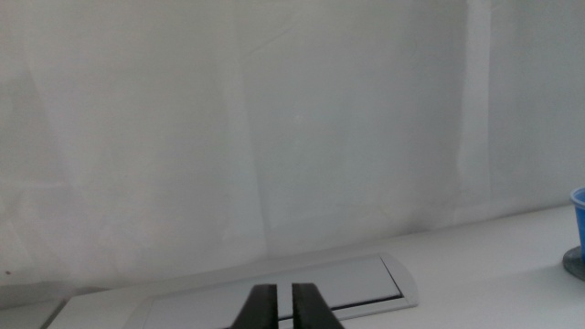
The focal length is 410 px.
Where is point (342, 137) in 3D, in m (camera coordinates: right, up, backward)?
(0.067, 0.037, -0.552)

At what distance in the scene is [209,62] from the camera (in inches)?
20.02

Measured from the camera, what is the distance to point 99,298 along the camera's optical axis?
568 mm

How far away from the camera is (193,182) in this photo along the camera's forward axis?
0.555 m

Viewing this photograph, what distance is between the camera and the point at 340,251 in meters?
0.572

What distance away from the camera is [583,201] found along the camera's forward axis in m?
0.432

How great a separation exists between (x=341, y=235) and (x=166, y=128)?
0.283m

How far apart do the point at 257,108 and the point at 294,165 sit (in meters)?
0.093

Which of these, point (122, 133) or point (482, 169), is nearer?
point (122, 133)

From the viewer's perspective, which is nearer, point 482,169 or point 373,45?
point 373,45

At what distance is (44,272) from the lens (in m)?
0.581

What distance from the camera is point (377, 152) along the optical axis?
559 millimetres

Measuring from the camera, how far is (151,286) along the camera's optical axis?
1.889ft

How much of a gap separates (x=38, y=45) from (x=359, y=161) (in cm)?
41.9

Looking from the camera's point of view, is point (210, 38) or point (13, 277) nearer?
point (210, 38)

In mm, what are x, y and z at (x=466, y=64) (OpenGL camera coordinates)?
(230, 133, -549)

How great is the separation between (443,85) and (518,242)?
218mm
